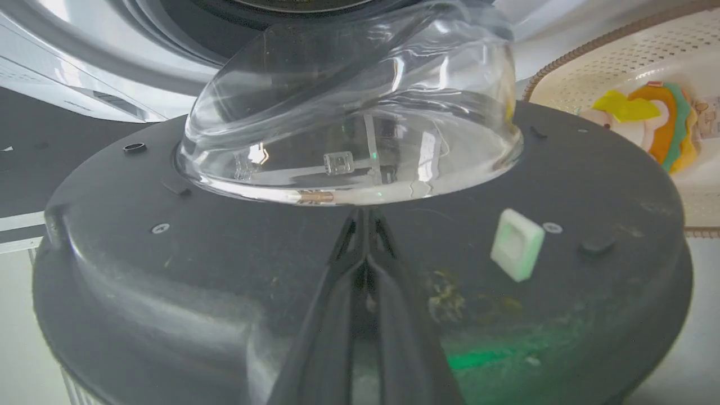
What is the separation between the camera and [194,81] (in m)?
0.362

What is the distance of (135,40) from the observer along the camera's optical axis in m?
0.257

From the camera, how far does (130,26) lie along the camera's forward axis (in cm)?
23.4

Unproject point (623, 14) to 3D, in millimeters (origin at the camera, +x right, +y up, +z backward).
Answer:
(289, 201, -281)

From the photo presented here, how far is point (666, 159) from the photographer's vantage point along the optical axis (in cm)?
34.3

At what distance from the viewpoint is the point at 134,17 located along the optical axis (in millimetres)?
222

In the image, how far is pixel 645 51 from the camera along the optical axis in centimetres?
34.2

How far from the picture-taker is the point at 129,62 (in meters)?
0.296

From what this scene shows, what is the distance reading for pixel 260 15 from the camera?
1.129 feet

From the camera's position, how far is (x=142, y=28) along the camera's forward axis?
0.785 feet

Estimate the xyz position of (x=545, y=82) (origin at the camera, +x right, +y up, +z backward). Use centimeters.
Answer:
(29.1, 18.2, -42.1)
